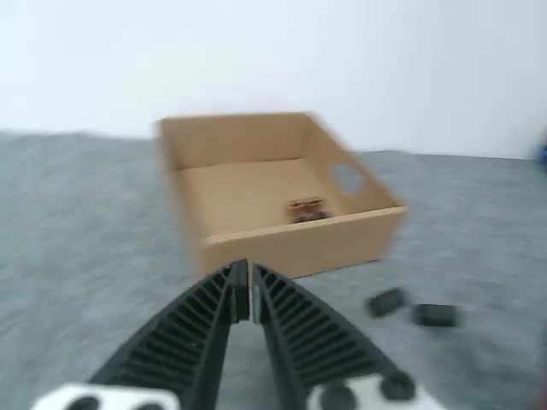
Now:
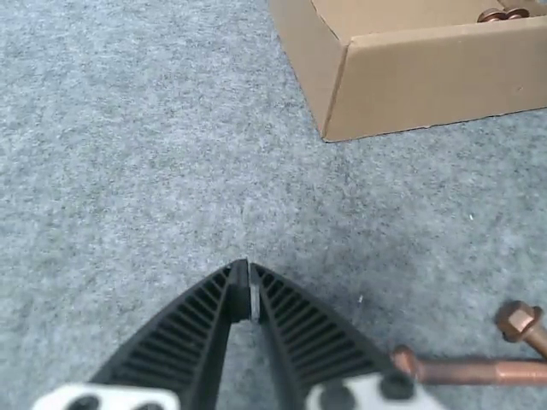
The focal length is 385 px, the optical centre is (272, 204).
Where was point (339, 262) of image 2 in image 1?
[225, 396]
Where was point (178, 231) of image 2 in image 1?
hidden
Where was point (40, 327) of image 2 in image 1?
out of view
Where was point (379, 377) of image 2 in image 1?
on the gripper
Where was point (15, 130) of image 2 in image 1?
out of view
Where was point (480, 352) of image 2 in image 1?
out of view
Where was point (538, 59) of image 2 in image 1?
[344, 237]
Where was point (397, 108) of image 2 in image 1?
hidden
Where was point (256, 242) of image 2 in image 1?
hidden
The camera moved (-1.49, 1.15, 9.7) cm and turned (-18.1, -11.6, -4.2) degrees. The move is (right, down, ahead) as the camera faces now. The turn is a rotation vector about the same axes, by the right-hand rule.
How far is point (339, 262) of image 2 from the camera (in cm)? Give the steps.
Same point in image 1: (225, 396)
Lens distortion: small
Without the rotation = (225, 396) rotated by (18.1, 11.6, 4.2) degrees = (296, 259)
Disparity in x = 296 − 339 = -43 px
Pixels from centre = 296 − 272 = 24 px
Depth = (focal length × move right − pixels from centre × move ahead) / disparity = (385 × (-1.49) − 24 × 9.7) / (-43) = (-573.65 − 232.8) / (-43) = -806.45 / (-43) = 18.8 cm
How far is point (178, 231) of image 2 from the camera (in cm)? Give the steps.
Same point in image 1: hidden, so can't triangulate
Depth by eye ≈ 19.2 cm
